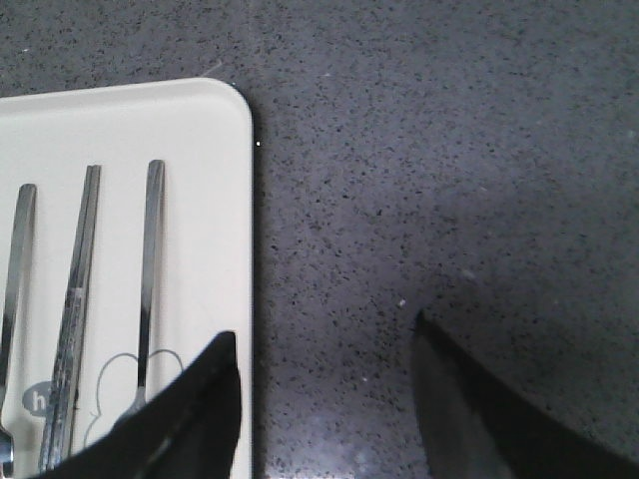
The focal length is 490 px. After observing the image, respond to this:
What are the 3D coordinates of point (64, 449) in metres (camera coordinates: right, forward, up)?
(-0.129, 0.253, -0.113)

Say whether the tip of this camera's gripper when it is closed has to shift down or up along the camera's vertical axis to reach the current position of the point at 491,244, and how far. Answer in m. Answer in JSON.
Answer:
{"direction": "up", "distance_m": 0.023}

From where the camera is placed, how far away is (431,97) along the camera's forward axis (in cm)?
29.0

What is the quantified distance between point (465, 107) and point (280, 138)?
110 mm

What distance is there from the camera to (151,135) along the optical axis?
30.1 centimetres

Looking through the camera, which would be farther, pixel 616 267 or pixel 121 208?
pixel 121 208

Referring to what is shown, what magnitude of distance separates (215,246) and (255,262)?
0.081ft

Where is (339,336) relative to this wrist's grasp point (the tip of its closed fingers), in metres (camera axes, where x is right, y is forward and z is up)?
(0.009, 0.141, -0.025)

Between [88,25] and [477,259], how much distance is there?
11.37 inches

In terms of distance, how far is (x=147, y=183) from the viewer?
29.1 cm

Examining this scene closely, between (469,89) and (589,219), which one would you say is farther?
(469,89)

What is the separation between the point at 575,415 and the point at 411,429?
0.253ft

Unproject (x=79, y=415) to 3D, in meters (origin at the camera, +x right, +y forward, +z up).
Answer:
(-0.124, 0.260, -0.098)

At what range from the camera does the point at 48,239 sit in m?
0.29

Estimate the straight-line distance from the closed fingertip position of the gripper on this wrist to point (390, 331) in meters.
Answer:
0.14

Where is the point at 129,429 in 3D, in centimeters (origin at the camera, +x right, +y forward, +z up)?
(-2.8, 7.5, -3.0)

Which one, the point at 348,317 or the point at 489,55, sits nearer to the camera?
the point at 348,317

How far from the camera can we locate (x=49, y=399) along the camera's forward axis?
0.26m

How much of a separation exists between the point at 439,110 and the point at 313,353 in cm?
15.6

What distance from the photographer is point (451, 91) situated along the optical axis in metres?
0.29

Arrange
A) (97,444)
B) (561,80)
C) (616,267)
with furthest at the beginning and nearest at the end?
(561,80) → (616,267) → (97,444)

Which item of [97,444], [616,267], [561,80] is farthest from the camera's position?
[561,80]

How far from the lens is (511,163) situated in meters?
0.27

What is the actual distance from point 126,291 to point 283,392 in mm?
104

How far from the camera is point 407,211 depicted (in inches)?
10.73

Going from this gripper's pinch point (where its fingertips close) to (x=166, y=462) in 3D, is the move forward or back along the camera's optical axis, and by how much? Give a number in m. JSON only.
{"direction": "back", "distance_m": 0.051}

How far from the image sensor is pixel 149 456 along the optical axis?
0.07 metres
